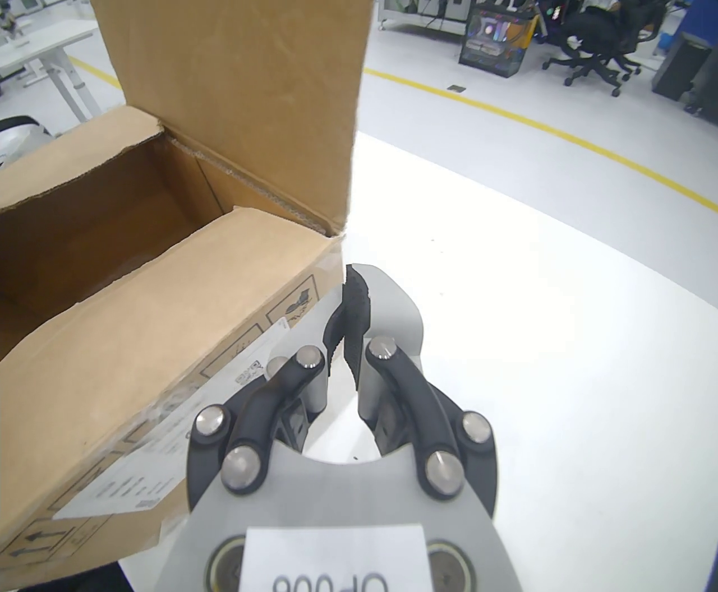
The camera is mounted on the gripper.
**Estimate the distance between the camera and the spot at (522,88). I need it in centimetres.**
roughly 201.1 centimetres

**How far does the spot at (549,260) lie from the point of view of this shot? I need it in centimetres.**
roughly 32.6 centimetres

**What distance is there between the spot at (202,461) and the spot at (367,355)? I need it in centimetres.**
roughly 5.0 centimetres

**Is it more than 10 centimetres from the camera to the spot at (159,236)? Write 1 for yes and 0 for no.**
1

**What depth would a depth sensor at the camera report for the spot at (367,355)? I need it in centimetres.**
roughly 8.4 centimetres

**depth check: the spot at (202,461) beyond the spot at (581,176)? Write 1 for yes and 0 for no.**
0

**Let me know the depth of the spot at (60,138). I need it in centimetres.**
roughly 22.1 centimetres

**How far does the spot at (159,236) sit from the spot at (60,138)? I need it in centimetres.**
roughly 11.9 centimetres

